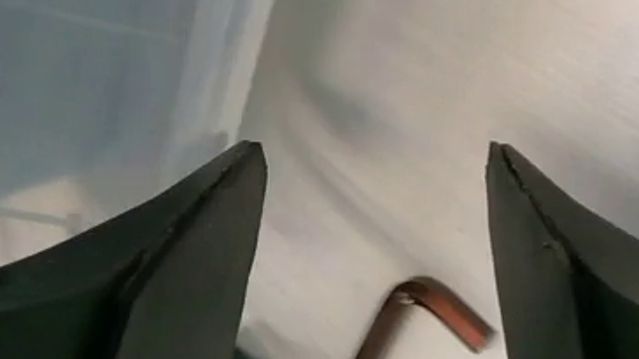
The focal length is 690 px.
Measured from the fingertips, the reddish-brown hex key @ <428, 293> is 15.8 cm away.
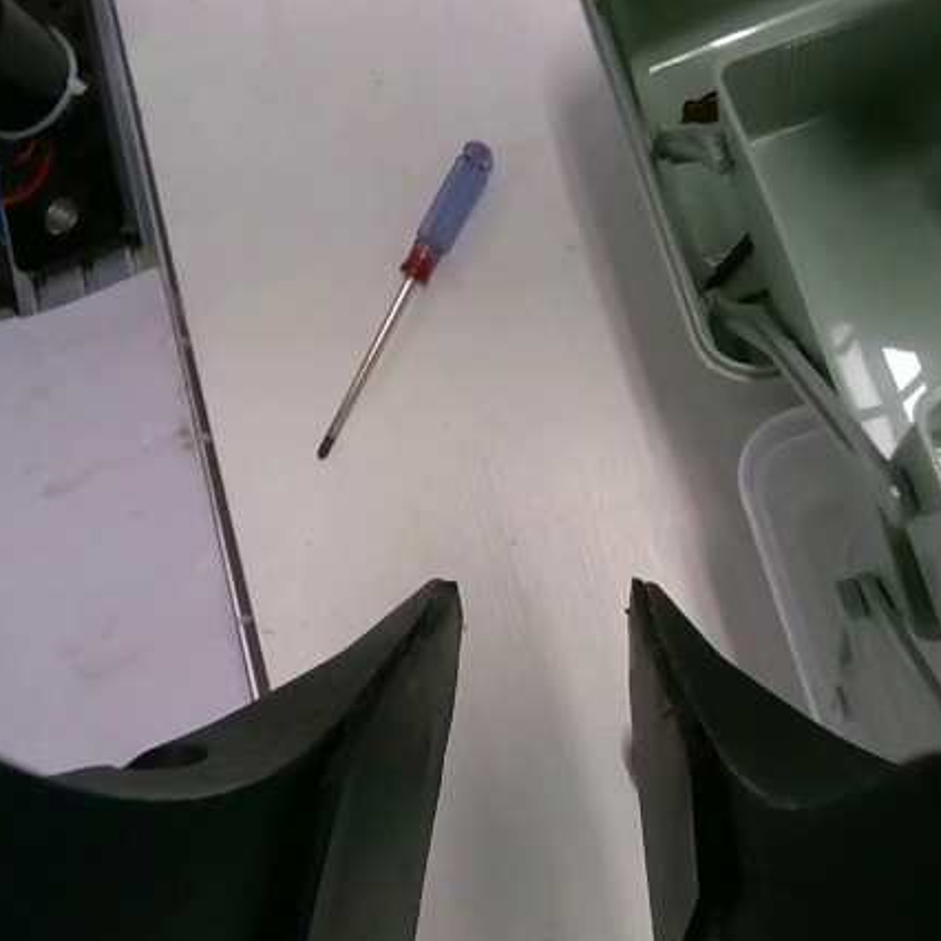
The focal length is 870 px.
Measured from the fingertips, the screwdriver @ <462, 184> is 32.9 cm away.
